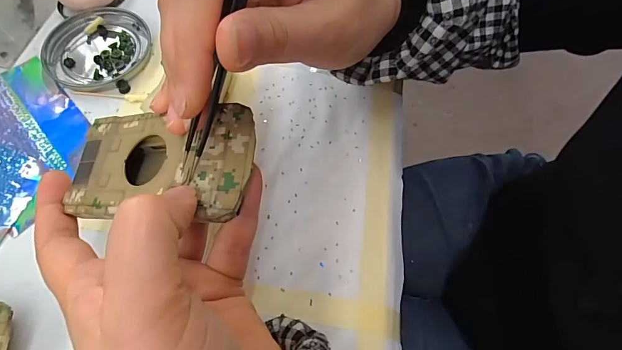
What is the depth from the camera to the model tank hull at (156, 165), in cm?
16.5
